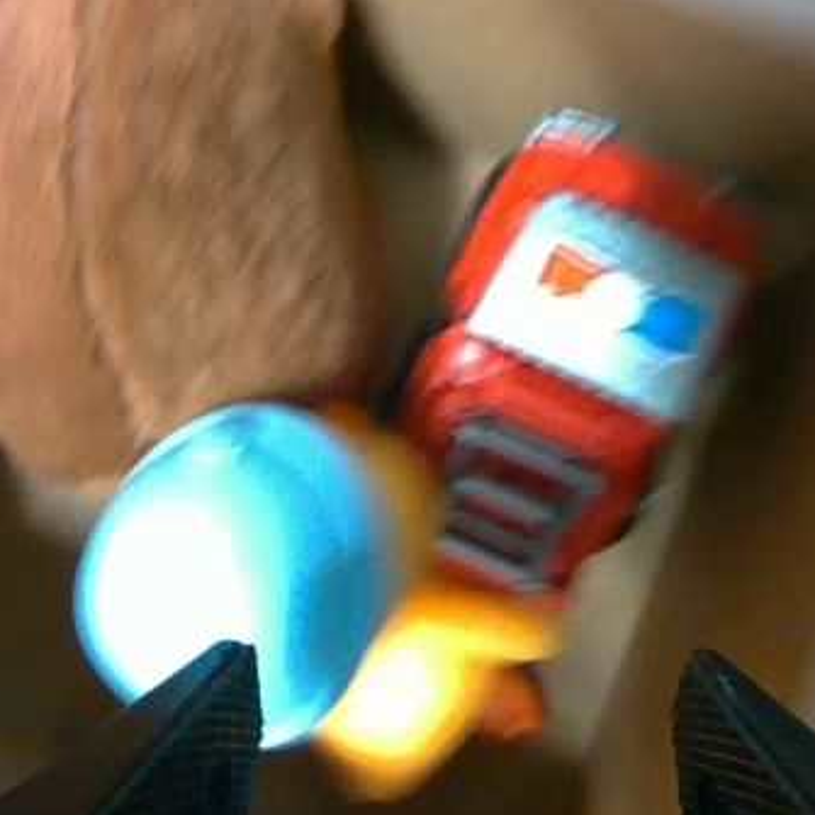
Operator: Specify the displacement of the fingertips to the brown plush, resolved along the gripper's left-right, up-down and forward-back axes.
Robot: 5 cm left, 4 cm up, 5 cm forward
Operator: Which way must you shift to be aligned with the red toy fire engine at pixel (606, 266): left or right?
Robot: right
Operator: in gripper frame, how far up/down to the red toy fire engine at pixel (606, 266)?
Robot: 4 cm up
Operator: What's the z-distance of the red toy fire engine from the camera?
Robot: approx. 15 cm
